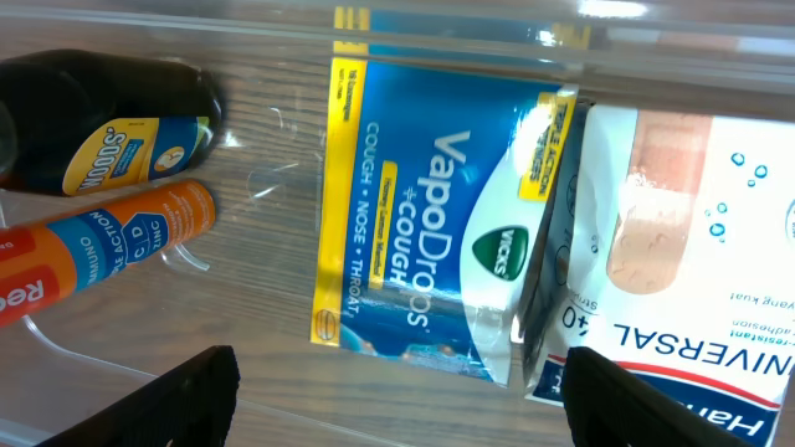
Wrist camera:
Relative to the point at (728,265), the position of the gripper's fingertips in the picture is lower.
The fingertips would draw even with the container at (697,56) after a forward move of 8 cm.
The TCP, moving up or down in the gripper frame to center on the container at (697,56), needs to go 7 cm up.
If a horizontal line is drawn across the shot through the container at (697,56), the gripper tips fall below it.
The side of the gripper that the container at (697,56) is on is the right.
